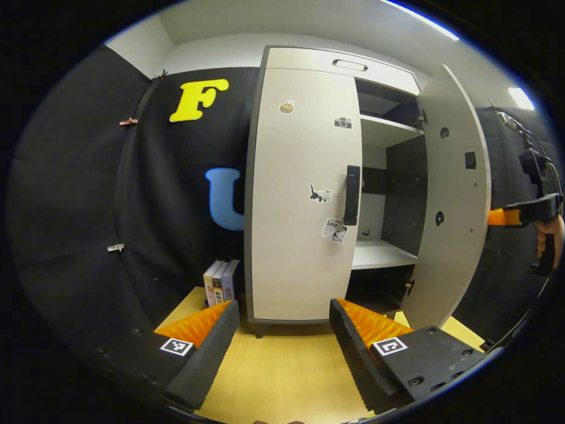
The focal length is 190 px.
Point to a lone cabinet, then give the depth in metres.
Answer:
[302,201], 0.424 metres

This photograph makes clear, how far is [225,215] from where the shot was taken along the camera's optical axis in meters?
0.849

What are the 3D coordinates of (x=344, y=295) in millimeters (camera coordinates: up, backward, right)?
(-266, -459, 172)

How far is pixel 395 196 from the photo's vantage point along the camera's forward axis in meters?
0.649

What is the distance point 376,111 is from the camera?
62.9 centimetres

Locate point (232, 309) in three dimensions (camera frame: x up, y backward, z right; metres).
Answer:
(-0.089, -0.129, -0.040)

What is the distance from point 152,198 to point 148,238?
239 millimetres

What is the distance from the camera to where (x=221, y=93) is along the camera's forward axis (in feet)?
2.507

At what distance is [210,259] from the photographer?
2.863 feet

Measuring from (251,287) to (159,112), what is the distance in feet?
3.436

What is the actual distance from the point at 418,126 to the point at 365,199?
0.412 meters

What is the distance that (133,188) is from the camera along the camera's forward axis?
29.00 inches

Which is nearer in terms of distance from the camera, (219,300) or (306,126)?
(306,126)

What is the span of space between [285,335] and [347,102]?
2.726 feet

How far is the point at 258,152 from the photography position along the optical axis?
41.1 centimetres

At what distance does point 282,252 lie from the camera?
440 millimetres

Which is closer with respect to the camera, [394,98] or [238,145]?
[394,98]

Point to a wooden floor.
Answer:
[285,371]

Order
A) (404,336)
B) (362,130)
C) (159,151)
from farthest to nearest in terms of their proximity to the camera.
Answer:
1. (159,151)
2. (362,130)
3. (404,336)
